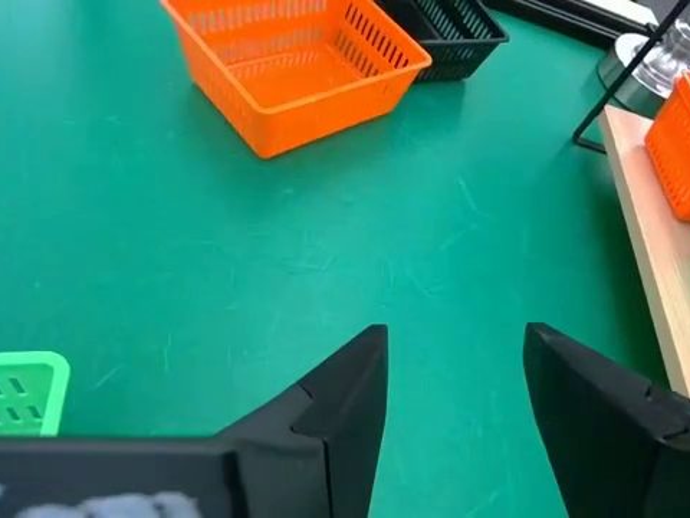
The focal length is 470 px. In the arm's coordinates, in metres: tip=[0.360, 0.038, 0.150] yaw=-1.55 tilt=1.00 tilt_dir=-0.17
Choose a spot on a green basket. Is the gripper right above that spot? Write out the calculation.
Green basket: at (7, 386)
Spot straight below the gripper: (344, 472)
Error right in the image ≈ -0.132 m
Error up in the image ≈ 0.012 m
Image right, in the arm's axes = (cos(yaw), sin(yaw)) = (cos(-1.55), sin(-1.55)) = (0.021, -1.000)
Image up, in the arm's axes = (-sin(yaw), cos(yaw)) = (1.000, 0.021)
Move = error right * image right + error up * image up = -0.132 * (0.021, -1.000) + 0.012 * (1.000, 0.021) = (0.009, 0.132) m
Target = tip + move = (0.360, 0.038) + (0.009, 0.132) = (0.369, 0.170) m
Length of the move = sqrt(0.009^2 + 0.132^2) = 0.132 m
Lined up (within 0.02 m)? 0.132 >= 0.02, so no
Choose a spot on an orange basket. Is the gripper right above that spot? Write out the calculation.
Orange basket: at (304, 65)
Spot straight below the gripper: (344, 472)
Error right in the image ≈ -0.061 m
Error up in the image ≈ 0.302 m
Image right, in the arm's axes = (cos(yaw), sin(yaw)) = (cos(-1.55), sin(-1.55)) = (0.021, -1.000)
Image up, in the arm's axes = (-sin(yaw), cos(yaw)) = (1.000, 0.021)
Move = error right * image right + error up * image up = -0.061 * (0.021, -1.000) + 0.302 * (1.000, 0.021) = (0.301, 0.067) m
Target = tip + move = (0.360, 0.038) + (0.301, 0.067) = (0.661, 0.105) m
Length of the move = sqrt(0.301^2 + 0.067^2) = 0.308 m
Lined up (within 0.02 m)? 0.308 >= 0.02, so no
